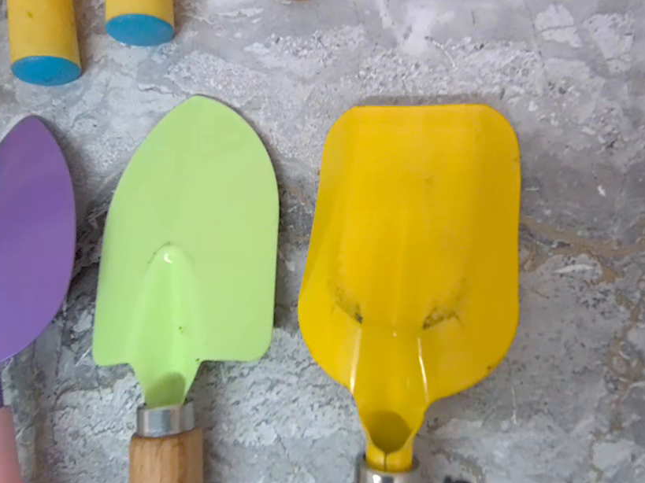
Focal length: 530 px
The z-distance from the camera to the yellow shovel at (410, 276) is 15 centimetres.
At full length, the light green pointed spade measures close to 11 centimetres.
